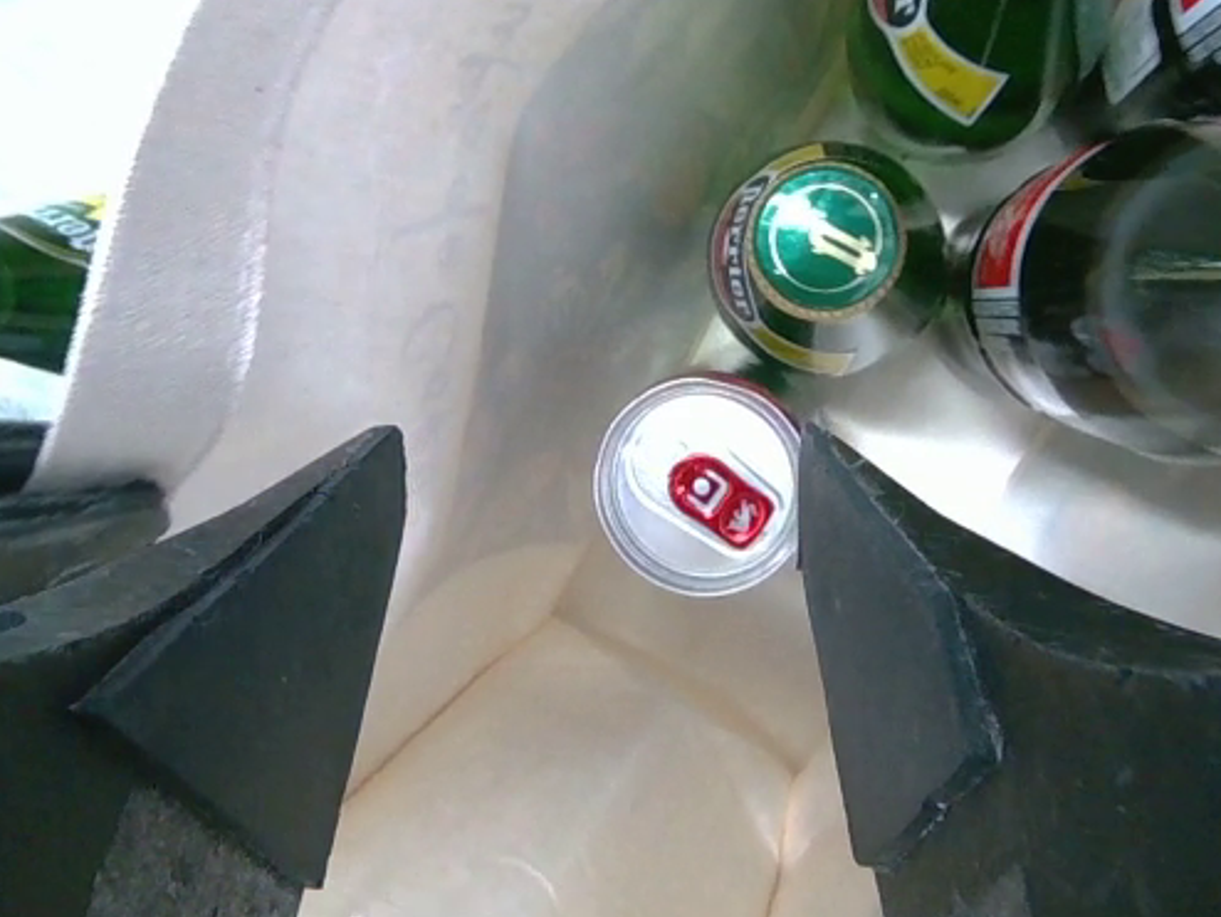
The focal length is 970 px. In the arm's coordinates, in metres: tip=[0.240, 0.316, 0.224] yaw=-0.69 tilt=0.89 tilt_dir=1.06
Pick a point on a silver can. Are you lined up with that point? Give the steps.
Silver can: pixel (695, 468)
Where the gripper would land if it went straight down: (685, 409)
Offset right in the image ~ 0.002 m
Offset up in the image ~ -0.014 m
Image right, in the arm's axes = (cos(yaw), sin(yaw)) = (cos(-0.69), sin(-0.69)) = (0.771, -0.637)
Image up, in the arm's axes = (-sin(yaw), cos(yaw)) = (0.637, 0.771)
Move = offset right * image right + offset up * image up = 0.002 * (0.771, -0.637) + (-0.014) * (0.637, 0.771) = (-0.007, -0.012) m
New position = tip + move = (0.240, 0.316) + (-0.007, -0.012) = (0.233, 0.304) m
Distance to move = sqrt((-0.007)**2 + (-0.012)**2) = 0.014 m
Lined up (within 0.02 m)? 0.014 < 0.02, so yes
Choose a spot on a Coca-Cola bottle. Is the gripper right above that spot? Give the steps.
Coca-Cola bottle: pixel (1185, 290)
Where the gripper would land if it went straight down: (685, 409)
Offset right in the image ~ 0.084 m
Offset up in the image ~ 0.024 m
Image right, in the arm's axes = (cos(yaw), sin(yaw)) = (cos(-0.69), sin(-0.69)) = (0.771, -0.637)
Image up, in the arm's axes = (-sin(yaw), cos(yaw)) = (0.637, 0.771)
Move = offset right * image right + offset up * image up = 0.084 * (0.771, -0.637) + 0.024 * (0.637, 0.771) = (0.080, -0.035) m
New position = tip + move = (0.240, 0.316) + (0.080, -0.035) = (0.320, 0.281) m
Distance to move = sqrt(0.080**2 + (-0.035)**2) = 0.087 m
Lined up (within 0.02 m)? 0.087 >= 0.02, so no
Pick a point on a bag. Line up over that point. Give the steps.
Bag: pixel (416, 221)
Where the gripper would land if it went straight down: (685, 409)
Offset right in the image ~ -0.040 m
Offset up in the image ~ 0.039 m
Image right, in the arm's axes = (cos(yaw), sin(yaw)) = (cos(-0.69), sin(-0.69)) = (0.771, -0.637)
Image up, in the arm's axes = (-sin(yaw), cos(yaw)) = (0.637, 0.771)
Move = offset right * image right + offset up * image up = -0.040 * (0.771, -0.637) + 0.039 * (0.637, 0.771) = (-0.006, 0.056) m
New position = tip + move = (0.240, 0.316) + (-0.006, 0.056) = (0.234, 0.372) m
Distance to move = sqrt((-0.006)**2 + 0.056**2) = 0.056 m
Lined up already (within 0.02 m)? 0.056 >= 0.02, so no
